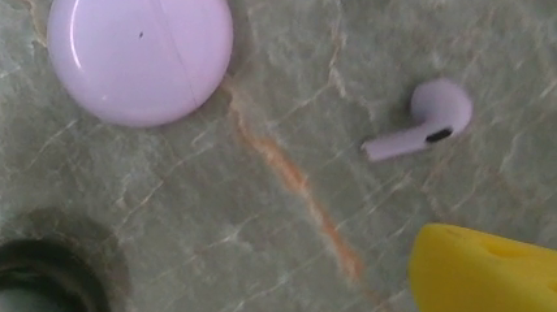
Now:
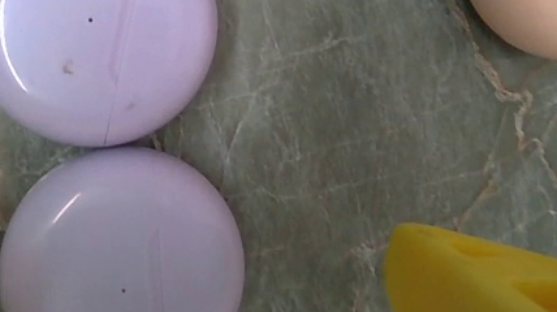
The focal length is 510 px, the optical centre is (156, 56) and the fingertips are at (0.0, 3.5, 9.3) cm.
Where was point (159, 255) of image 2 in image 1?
[159, 3]
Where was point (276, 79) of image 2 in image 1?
out of view
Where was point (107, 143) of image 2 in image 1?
out of view
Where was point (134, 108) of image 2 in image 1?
out of view
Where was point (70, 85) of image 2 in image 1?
out of view
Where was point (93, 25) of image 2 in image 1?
out of view
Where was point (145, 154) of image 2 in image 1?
out of view
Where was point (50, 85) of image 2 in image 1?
out of view
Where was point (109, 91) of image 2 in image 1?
out of view
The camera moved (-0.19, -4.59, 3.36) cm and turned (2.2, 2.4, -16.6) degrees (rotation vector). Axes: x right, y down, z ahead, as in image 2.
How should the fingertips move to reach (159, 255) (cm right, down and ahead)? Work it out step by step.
Match in image 1: (159, 3)
Lens distortion: small
Corrected for the turn = (159, 3) rotated by (-2.2, -2.4, 16.6) degrees = (150, 22)
Shift in y = 22 - 255 = -233 px
Pixels from centre = 22 - 56 = -34 px
Depth = (focal length * move down - pixels from centre * move ahead) / shift = (510 * (-4.59) - (-34) * 3.36) / (-233) = (-2340.9 - (-114.24)) / (-233) = -2226.66 / (-233) = 9.6 cm
Right of the camera = (x - centre x) * depth / focal length = (159 - 156) * 9.6 / 510 = 0.1 cm
Down from the camera = (y - centre y) * depth / focal length = (255 - 56) * 9.6 / 510 = 3.7 cm
From the fingertips = (right, down, depth) - fingertips = (0.1, 3.7, 9.6) - (0.0, 3.5, 9.3) = (0.1, 0.2, 0.3) cm
Would closing now pinch that exact spot? yes
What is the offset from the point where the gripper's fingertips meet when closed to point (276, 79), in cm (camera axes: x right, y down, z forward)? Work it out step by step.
Match in image 1: out of view, so can't triangulate
Depth by eye ~ 11.8 cm
Right of the camera = (x - centre x) * depth / focal length = (276 - 156) * 11.8 / 510 = 2.8 cm
Down from the camera = (y - centre y) * depth / focal length = (79 - 56) * 11.8 / 510 = 0.5 cm
From the fingertips = (right, down, depth) - fingertips = (2.8, 0.5, 11.8) - (0.0, 3.5, 9.3) = (2.8, -3.0, 2.5) cm
Would closing now pinch that exact spot? no
